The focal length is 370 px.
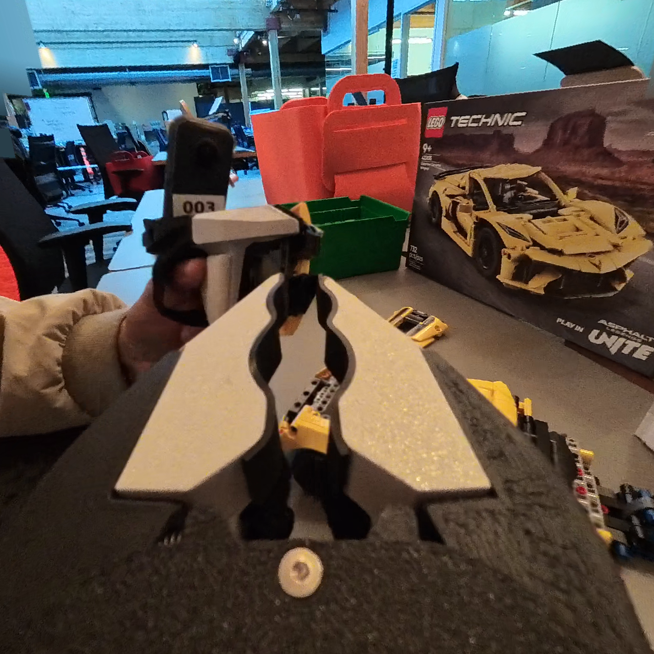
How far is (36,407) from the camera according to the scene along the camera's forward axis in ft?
0.930

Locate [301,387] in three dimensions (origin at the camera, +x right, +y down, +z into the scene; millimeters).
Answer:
(-29, 62, 392)

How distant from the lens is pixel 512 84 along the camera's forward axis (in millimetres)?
4363

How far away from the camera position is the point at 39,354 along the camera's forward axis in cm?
27.9

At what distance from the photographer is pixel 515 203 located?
0.466 m

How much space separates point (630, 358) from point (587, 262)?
0.351 feet

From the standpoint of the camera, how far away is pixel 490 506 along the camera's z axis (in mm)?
64

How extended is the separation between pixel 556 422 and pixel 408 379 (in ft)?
1.051

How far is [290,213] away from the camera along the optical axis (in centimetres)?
15.3

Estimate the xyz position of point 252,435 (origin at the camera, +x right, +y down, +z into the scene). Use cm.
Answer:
(-1.5, 2.1, 7.3)

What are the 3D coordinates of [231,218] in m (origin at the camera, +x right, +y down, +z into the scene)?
(-0.044, -0.050, 0.164)

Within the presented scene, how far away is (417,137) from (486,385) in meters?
0.725

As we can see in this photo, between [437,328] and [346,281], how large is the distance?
0.728 feet

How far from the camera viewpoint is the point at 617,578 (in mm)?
56

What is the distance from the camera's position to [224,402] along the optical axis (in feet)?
0.261

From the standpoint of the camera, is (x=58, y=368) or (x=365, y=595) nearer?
(x=365, y=595)

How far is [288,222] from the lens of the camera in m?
0.148

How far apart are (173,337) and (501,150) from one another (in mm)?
450

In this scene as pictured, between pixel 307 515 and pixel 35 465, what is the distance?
0.217 m

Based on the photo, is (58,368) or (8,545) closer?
(8,545)
